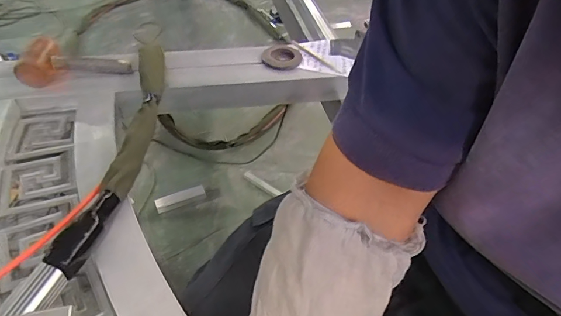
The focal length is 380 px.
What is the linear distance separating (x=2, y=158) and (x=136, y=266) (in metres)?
0.36

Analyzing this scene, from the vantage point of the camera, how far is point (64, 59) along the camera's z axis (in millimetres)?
784

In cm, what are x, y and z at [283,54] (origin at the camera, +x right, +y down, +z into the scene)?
(0.8, -24.6, 89.6)

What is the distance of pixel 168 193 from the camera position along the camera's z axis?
4.205 ft

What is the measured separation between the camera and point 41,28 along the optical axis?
2.04 metres

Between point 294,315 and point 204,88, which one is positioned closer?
point 294,315

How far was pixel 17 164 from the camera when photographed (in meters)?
0.67

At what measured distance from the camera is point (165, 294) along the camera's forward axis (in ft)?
1.64

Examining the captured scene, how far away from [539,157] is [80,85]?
823 mm

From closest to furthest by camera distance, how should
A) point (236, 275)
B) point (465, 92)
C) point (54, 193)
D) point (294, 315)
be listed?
point (465, 92), point (294, 315), point (236, 275), point (54, 193)

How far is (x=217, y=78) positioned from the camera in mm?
839

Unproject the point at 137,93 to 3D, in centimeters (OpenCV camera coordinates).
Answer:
(-30.5, -13.6, 79.7)

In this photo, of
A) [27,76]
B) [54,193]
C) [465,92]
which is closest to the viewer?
[465,92]

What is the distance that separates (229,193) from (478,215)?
3.614 feet

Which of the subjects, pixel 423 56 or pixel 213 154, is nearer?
pixel 423 56

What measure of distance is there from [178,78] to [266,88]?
0.20 metres

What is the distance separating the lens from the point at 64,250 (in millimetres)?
482

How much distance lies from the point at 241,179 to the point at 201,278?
863 millimetres

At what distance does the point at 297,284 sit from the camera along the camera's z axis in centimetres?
26.3

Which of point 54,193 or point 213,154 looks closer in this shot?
point 54,193

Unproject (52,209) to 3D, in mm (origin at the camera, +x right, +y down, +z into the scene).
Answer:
(-378, 86, 622)

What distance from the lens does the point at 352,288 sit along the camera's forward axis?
0.27 m

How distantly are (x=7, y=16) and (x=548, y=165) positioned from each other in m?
2.61
